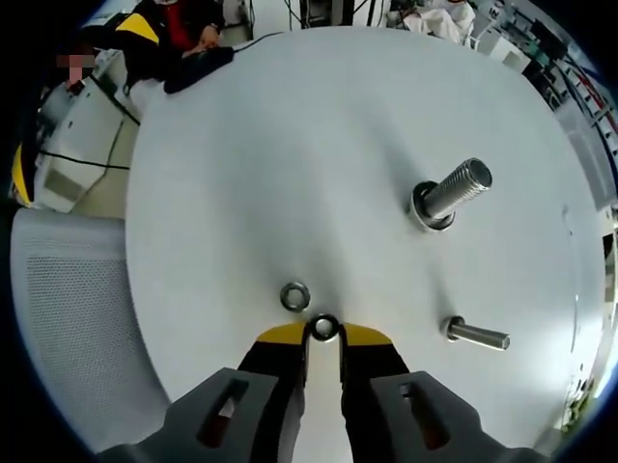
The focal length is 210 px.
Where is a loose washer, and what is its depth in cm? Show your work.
Location: (294, 297)
Edge pixels: (280, 297), (310, 297)
Apparent size = 310 - 280 = 30 px
Physical size: about 2.0 cm
Depth = focal length * physical size / apparent size = 210 * 2.0 / 30 = 14.0 cm
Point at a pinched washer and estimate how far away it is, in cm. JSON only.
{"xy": [324, 328], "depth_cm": 12.5}
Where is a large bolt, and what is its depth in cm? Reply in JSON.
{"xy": [452, 191], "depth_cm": 9.1}
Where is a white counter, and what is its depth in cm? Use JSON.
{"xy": [289, 144], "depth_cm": 15.6}
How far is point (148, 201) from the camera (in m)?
0.15
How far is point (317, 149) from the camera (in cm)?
15.4
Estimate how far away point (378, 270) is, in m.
0.13
